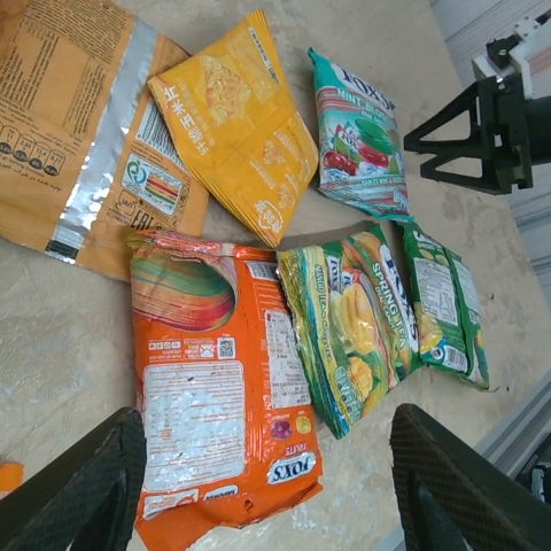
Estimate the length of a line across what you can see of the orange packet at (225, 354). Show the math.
Real size ~ 16.2 cm
Edge pixels: (223, 242), (229, 525)
Size in pixels = sqrt((229 - 223)**2 + (525 - 242)**2) = 283 px
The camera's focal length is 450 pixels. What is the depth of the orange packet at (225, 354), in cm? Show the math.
Depth = focal length * real size / size in pixels = 450 * 16.2 / 283 = 25.8 cm
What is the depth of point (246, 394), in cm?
25.5
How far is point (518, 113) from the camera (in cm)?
35.9
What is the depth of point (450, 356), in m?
0.389
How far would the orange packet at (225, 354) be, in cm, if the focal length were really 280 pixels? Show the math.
Depth = focal length * real size / size in pixels = 280 * 16.2 / 283 = 16.0 cm
